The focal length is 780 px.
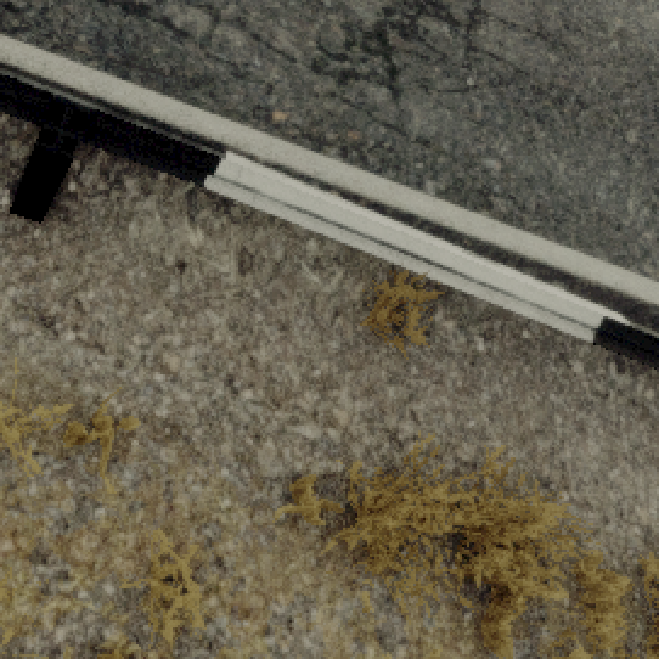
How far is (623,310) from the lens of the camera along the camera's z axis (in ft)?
18.6

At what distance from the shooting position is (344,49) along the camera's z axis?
16.7 feet

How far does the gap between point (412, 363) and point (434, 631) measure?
137 cm

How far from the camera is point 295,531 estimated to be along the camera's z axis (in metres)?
4.19

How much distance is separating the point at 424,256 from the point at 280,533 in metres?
1.61

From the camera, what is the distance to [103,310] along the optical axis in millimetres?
3989

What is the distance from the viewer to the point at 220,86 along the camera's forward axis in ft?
15.0

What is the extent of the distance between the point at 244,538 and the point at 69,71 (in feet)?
8.76

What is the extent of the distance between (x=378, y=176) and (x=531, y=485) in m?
1.98

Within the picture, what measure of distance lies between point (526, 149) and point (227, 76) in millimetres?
2211

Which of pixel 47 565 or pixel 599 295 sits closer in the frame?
pixel 47 565

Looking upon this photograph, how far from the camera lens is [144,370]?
158 inches

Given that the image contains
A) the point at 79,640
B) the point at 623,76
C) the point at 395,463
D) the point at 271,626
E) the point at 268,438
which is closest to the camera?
the point at 79,640

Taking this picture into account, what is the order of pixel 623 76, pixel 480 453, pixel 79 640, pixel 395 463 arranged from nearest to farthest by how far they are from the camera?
pixel 79 640 < pixel 395 463 < pixel 480 453 < pixel 623 76

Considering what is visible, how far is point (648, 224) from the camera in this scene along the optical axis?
5.94 meters

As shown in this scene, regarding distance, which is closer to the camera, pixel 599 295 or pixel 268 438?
pixel 268 438

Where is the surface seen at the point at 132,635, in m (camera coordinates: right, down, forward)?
(-0.91, 1.33, 3.66)

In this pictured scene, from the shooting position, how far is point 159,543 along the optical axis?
3826 mm

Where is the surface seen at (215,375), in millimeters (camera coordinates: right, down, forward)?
(-629, 224, 4205)

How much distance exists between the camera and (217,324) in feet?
14.1

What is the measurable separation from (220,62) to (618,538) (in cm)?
364

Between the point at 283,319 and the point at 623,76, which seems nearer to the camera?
the point at 283,319

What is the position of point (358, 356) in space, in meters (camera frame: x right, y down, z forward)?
(0.13, 0.12, 4.68)
